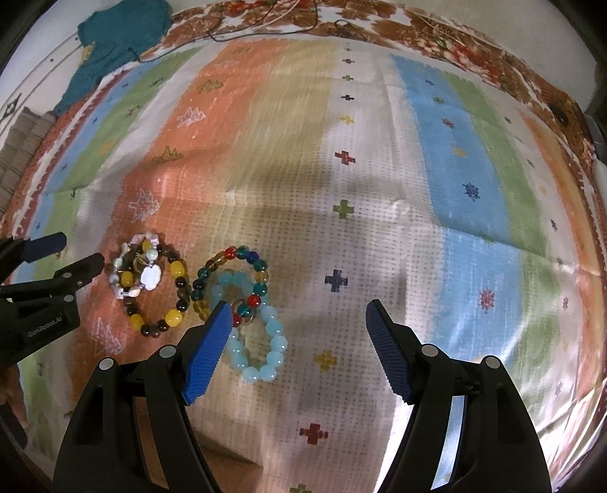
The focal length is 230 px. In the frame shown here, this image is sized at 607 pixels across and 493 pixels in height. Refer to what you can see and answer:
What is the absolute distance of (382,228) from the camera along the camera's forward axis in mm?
175

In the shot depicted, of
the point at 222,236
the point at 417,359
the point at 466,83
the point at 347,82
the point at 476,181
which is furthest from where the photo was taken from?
the point at 466,83

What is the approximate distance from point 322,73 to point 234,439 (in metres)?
0.417

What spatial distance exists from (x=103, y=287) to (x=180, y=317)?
0.315 feet

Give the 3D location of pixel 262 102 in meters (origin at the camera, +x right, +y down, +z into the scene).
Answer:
(-0.048, -0.172, 0.236)

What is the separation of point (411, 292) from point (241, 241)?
135 mm

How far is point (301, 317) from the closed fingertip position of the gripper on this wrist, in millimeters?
29

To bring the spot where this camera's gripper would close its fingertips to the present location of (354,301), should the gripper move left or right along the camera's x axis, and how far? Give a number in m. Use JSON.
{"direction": "right", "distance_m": 0.035}

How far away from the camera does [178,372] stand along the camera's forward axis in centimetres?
6.6

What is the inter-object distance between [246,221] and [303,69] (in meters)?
0.254

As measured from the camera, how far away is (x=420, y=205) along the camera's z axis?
18.0 cm

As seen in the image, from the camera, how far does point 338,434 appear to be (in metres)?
0.123

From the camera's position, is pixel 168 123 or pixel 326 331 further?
pixel 168 123

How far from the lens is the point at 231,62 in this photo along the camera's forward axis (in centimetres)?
27.9

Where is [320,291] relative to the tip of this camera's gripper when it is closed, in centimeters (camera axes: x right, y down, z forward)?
(1.1, -0.6, 3.2)

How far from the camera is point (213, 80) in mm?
259

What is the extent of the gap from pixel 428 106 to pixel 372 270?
256mm

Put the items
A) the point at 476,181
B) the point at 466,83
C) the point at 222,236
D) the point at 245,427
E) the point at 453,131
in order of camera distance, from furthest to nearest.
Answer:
the point at 466,83 > the point at 453,131 > the point at 476,181 > the point at 222,236 > the point at 245,427

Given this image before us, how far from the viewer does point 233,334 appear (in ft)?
0.493

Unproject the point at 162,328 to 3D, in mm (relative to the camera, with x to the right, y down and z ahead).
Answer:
(-107, 61, 147)

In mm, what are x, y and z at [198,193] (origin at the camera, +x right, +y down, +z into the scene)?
(-93, -49, 190)

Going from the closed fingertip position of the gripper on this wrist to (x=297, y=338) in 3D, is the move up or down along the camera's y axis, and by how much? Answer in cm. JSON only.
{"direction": "down", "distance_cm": 2.5}

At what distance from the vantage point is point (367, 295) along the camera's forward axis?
159 mm

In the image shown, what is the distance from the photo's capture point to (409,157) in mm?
204

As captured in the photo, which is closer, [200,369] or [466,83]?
[200,369]

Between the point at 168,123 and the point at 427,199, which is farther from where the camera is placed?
the point at 168,123

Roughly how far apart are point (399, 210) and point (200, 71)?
0.369 metres
